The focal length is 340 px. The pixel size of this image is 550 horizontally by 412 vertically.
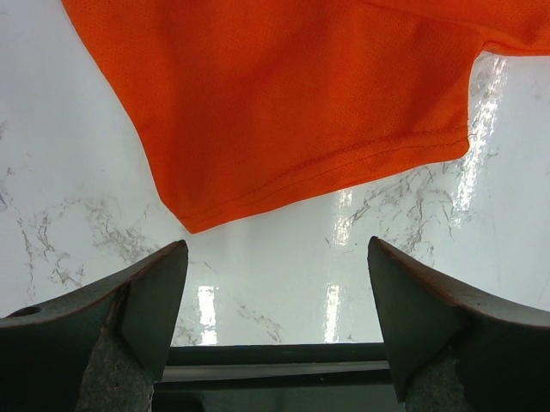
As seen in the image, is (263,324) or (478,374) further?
(263,324)

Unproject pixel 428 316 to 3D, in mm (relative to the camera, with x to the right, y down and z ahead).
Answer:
(40, 29, 89)

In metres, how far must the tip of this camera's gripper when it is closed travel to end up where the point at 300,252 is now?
0.050

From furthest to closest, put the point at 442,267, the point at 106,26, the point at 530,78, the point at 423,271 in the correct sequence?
1. the point at 442,267
2. the point at 530,78
3. the point at 106,26
4. the point at 423,271

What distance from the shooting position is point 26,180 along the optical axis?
0.556 feet

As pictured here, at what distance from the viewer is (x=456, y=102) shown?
158 millimetres

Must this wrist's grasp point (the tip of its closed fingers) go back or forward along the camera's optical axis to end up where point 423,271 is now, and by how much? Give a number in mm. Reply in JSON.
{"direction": "back", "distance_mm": 45}

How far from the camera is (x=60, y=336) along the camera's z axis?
0.211 ft

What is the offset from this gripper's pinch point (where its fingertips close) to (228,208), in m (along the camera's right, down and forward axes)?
(-0.026, -0.018, 0.029)

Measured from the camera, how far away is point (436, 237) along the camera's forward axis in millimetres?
198

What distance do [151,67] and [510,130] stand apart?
0.181 m

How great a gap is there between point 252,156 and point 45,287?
0.481ft

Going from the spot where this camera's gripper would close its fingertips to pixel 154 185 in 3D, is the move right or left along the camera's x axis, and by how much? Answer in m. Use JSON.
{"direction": "left", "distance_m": 0.064}

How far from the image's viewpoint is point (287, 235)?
0.191m

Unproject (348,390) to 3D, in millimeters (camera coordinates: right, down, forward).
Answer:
(50, 135, 246)

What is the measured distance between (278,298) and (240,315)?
0.027 metres

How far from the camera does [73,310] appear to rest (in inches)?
2.96

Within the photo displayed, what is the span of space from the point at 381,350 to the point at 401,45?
19.4 cm

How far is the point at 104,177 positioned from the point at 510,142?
21.4 centimetres

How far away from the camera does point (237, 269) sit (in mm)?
199

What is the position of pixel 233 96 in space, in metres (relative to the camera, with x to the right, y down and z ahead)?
(-0.022, -0.051, 0.156)

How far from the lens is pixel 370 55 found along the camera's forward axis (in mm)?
148

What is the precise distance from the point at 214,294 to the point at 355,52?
0.153 m

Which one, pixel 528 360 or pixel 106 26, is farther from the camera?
pixel 106 26

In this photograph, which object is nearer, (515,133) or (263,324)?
(515,133)

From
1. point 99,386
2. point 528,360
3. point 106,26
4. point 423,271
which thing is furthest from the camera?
point 106,26

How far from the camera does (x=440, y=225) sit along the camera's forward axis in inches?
7.68
